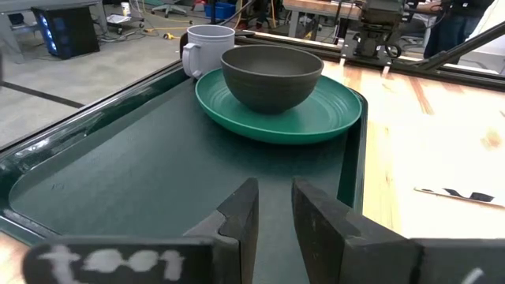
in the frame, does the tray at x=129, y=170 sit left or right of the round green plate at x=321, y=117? left
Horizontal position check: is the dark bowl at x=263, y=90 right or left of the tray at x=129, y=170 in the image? right
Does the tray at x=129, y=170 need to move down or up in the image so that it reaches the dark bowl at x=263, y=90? up
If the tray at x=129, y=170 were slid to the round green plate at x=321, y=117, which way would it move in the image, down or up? up
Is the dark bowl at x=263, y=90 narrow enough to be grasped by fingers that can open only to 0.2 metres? Yes.
